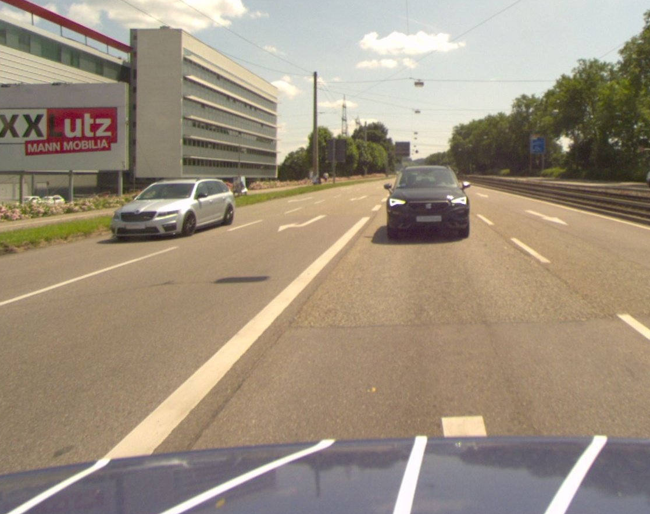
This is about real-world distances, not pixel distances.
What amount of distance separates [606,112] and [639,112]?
380 centimetres

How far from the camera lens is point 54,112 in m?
27.5

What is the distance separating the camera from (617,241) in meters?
10.5

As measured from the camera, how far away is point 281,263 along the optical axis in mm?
9940

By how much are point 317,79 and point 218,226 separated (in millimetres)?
40869

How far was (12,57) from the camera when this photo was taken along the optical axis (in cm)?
7912

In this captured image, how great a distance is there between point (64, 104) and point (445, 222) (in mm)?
22888

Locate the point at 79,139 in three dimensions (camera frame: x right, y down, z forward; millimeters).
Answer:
(-11393, -5813, 27526)

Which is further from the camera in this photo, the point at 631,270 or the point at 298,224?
the point at 298,224

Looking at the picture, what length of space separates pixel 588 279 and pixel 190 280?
6072mm

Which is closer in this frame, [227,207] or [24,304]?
[24,304]

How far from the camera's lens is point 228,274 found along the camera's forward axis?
928cm

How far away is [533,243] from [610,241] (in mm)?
1655

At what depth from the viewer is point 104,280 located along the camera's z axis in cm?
948

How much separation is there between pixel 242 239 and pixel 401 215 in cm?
461

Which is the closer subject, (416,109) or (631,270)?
(631,270)

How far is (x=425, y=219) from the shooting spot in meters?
11.3

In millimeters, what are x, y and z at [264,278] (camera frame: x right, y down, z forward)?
(-821, 283, 8659)

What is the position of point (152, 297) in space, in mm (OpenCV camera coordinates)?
(-2207, 480, 7887)

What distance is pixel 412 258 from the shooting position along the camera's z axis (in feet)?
32.0

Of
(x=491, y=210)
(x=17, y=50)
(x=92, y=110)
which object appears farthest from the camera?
(x=17, y=50)

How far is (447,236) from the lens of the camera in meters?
12.9

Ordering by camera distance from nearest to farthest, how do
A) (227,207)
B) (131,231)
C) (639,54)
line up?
(131,231)
(227,207)
(639,54)
